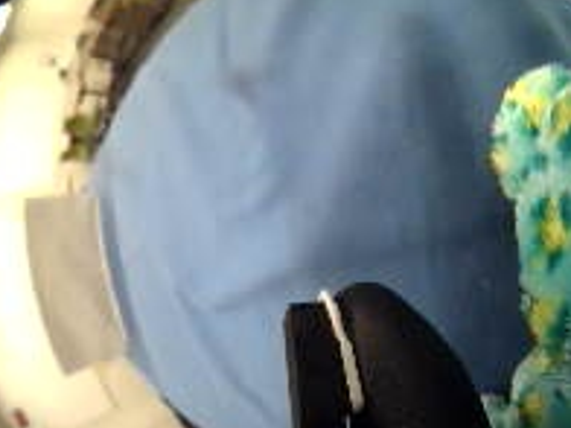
Find the distance between the spot at pixel (x=202, y=312) and the camera. Round it. Answer in a sentence. Answer: In camera coordinates, the spot at pixel (x=202, y=312) has a depth of 17cm.
How far does the camera sit from the spot at pixel (x=272, y=80)? Round it. Answer in a sentence. Answer: From the viewpoint of this photo, the spot at pixel (x=272, y=80) is 12cm away.
The spot at pixel (x=225, y=400) and the spot at pixel (x=339, y=144): which is further from the camera? Answer in a sentence. Answer: Checking the spot at pixel (x=225, y=400) against the spot at pixel (x=339, y=144), the farther from the camera turns out to be the spot at pixel (x=225, y=400).
Is the spot at pixel (x=345, y=144) less than 5.5cm away from where the picture was taken? True or false? Answer: False
Guess how far the spot at pixel (x=234, y=193) is from the lens. Round it. Answer in a sentence. Answer: The spot at pixel (x=234, y=193) lies at roughly 14cm from the camera.
